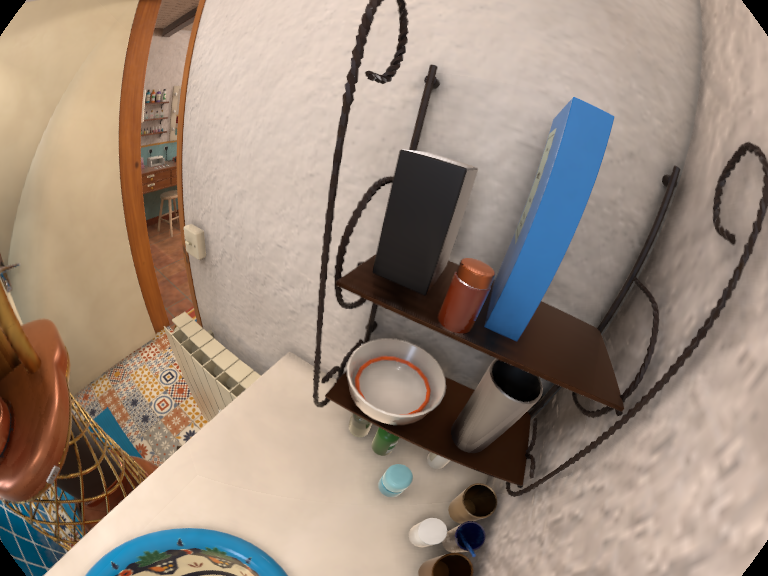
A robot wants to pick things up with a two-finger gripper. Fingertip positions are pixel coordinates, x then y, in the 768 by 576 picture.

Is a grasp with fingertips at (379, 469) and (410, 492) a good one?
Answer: Yes

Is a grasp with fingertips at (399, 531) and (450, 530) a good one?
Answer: No

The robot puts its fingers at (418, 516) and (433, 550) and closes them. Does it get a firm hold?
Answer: Yes

